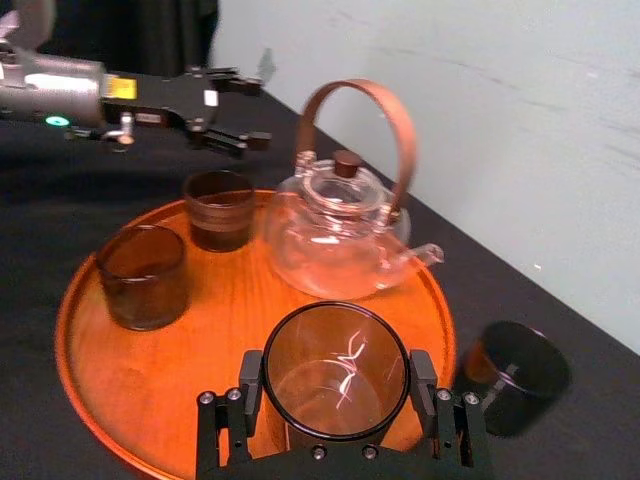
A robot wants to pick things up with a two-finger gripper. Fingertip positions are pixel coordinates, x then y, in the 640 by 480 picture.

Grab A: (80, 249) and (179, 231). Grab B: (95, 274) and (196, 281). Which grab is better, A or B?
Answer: B

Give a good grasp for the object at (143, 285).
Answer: [[85, 287], [200, 268]]

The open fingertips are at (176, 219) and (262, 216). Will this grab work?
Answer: Yes

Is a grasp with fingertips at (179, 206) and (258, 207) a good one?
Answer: Yes

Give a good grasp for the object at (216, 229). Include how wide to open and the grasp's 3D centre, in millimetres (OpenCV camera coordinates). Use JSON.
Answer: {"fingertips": [[175, 211], [264, 212]], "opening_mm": 90, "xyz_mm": [-106, -36, 410]}

